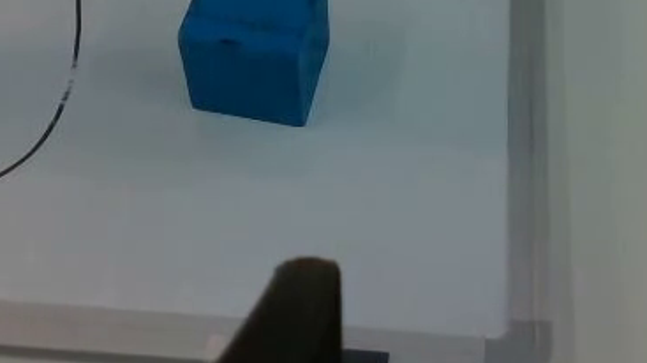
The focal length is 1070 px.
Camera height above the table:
38.0 cm
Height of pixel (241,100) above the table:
1.9 cm
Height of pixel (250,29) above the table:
5.7 cm
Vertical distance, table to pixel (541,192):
0.0 cm
